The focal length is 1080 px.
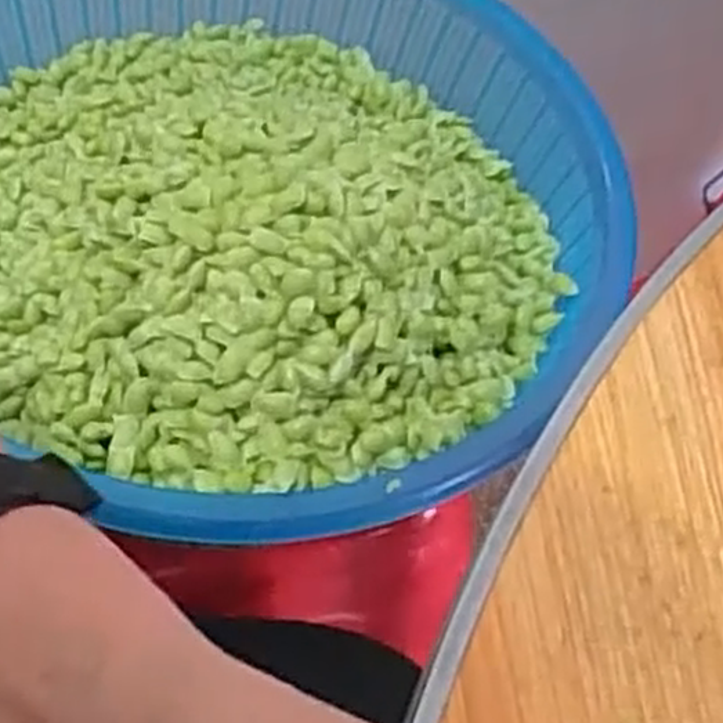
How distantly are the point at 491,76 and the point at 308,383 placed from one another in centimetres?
28.3

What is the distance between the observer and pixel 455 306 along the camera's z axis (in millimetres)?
522

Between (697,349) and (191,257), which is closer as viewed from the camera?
(697,349)

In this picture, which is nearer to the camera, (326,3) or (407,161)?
(407,161)

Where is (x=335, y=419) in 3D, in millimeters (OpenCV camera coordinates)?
(-13, 25, 466)

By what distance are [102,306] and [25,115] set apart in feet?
0.62

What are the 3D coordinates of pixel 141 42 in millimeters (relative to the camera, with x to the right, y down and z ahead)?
(-140, -203, 665)

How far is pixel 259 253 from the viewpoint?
1.529 ft

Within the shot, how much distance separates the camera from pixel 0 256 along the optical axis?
538mm

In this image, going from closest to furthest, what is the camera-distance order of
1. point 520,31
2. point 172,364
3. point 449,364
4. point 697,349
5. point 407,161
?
1. point 697,349
2. point 172,364
3. point 449,364
4. point 407,161
5. point 520,31

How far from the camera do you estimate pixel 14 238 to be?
0.54 m

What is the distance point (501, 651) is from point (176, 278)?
240 mm

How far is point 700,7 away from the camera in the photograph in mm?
1348

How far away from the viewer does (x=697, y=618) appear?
1.005 ft

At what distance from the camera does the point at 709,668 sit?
0.30 meters

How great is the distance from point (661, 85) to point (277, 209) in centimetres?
105.8

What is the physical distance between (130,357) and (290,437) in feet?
0.26

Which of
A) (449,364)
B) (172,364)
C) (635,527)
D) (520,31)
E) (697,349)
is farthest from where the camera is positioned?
(520,31)

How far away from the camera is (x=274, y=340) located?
1.502 feet

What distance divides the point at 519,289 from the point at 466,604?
11.10 inches

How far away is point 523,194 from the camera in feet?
2.07

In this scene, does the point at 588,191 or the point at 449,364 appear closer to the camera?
the point at 449,364

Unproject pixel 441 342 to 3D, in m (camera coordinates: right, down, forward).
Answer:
(0.035, -0.009, 0.507)
